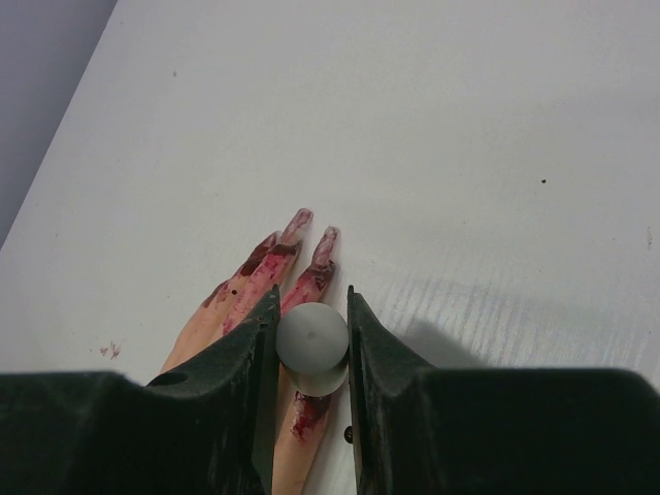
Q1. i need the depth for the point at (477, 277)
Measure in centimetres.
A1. 15.8 cm

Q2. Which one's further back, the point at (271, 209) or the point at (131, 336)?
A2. the point at (131, 336)

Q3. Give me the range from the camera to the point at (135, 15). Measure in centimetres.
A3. 45.3 cm

